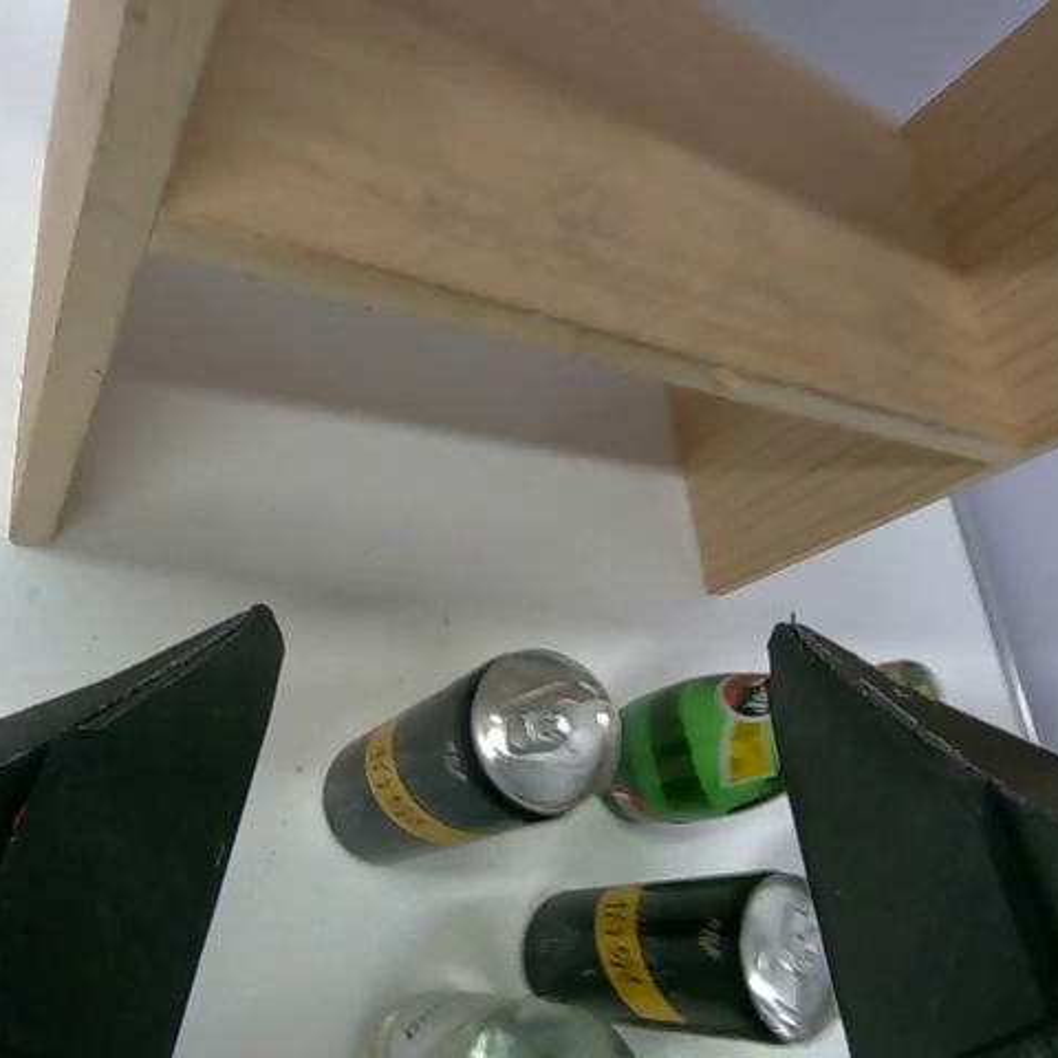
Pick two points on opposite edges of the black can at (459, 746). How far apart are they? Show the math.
Physical span ≈ 5.1 cm
Edges: (431, 697), (509, 830)
Apparent span = √((509 − 431)² + (830 − 697)²) = 154 px
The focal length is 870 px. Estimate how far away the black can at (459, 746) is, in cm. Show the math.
Distance from the camera = focal length × physical span / apparent span = 870 × 5.1 / 154 = 28.8 cm
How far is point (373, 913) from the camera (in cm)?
36.9
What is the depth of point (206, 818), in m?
0.119
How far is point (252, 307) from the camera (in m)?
0.442
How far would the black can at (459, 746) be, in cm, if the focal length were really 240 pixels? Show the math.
Distance from the camera = focal length × physical span / apparent span = 240 × 5.1 / 154 = 7.9 cm
